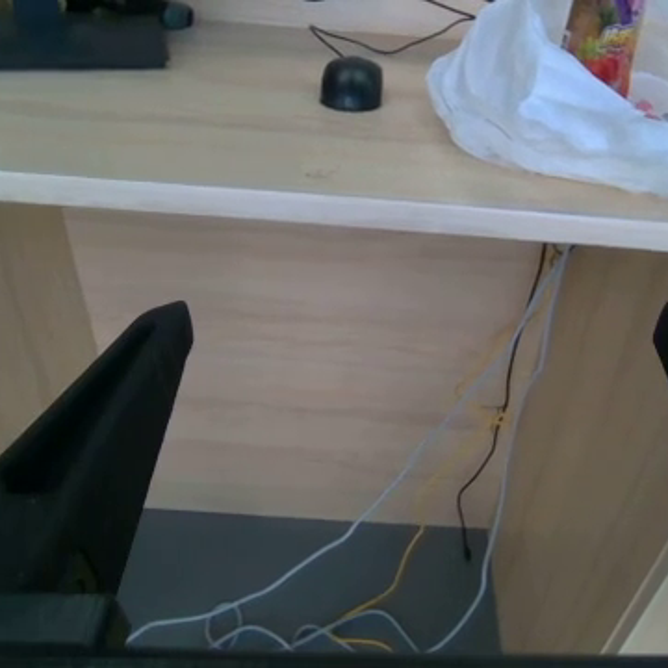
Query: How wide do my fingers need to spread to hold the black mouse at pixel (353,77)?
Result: Approximately 2.0 in
